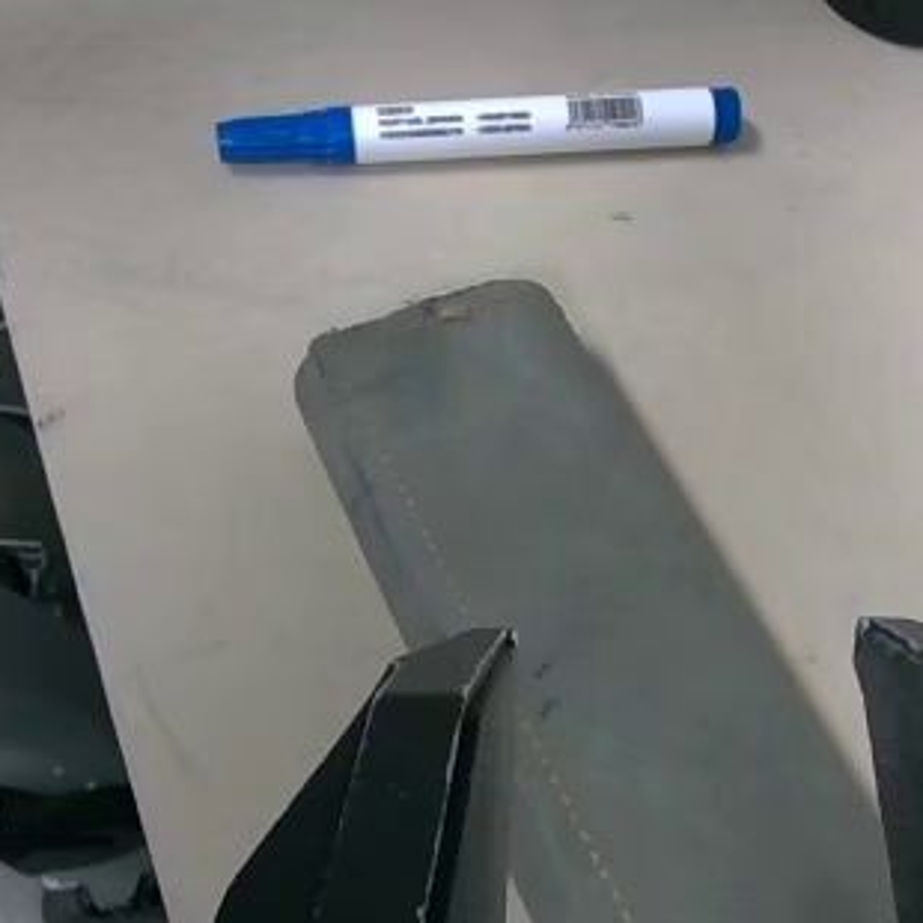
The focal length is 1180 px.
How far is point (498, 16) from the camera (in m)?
0.300
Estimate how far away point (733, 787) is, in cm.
20.4
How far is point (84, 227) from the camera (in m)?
0.258
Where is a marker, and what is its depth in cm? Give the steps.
Position in the image: (364, 135)
Opposite edges: (218, 142), (738, 114)
Span in the image = √((738 - 218)² + (142 - 114)²) = 521 px
True span ≈ 12.0 cm
Distance from the camera = focal length · true span / span in the image = 1180 · 12.0 / 521 = 27.2 cm
